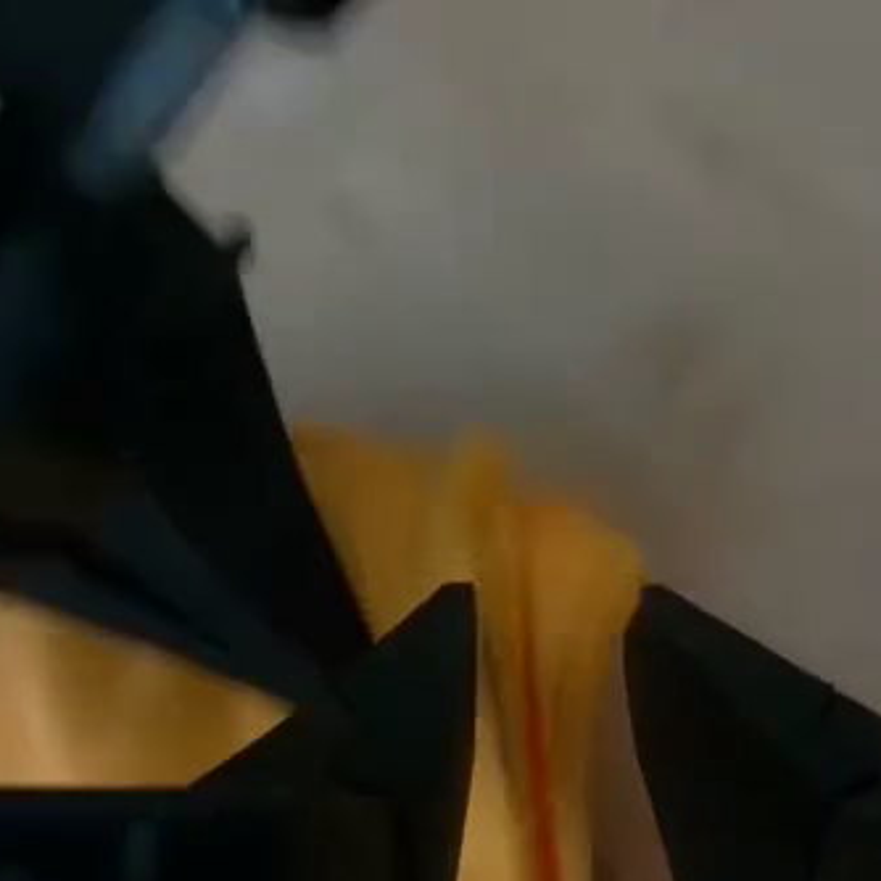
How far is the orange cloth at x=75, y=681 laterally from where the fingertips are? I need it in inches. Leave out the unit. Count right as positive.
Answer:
-3.8
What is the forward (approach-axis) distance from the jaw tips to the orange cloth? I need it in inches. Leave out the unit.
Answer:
2.1
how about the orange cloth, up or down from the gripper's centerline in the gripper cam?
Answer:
down
